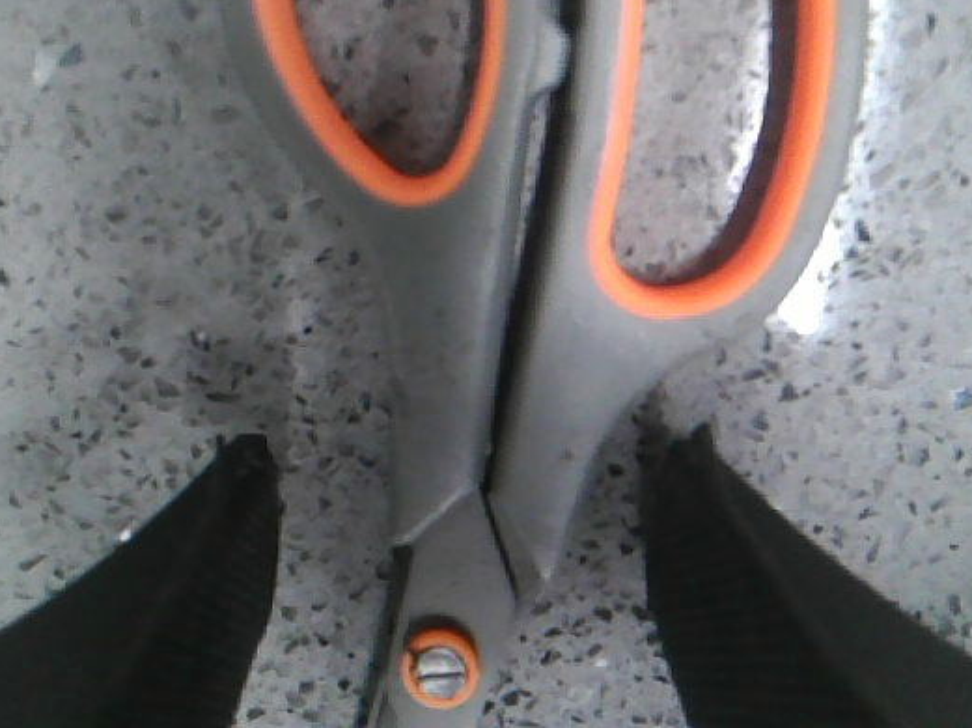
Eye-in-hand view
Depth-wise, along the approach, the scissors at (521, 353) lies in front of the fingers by 0.3 inches.
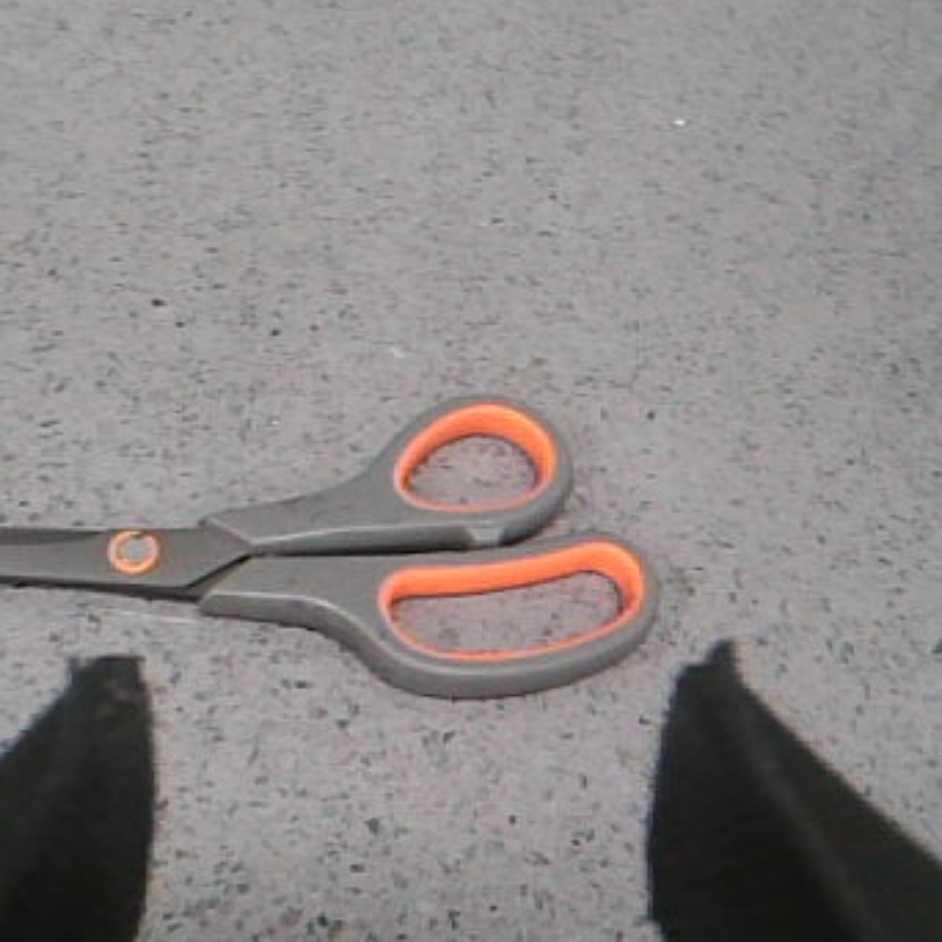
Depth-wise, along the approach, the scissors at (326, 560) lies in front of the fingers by 6.8 inches.
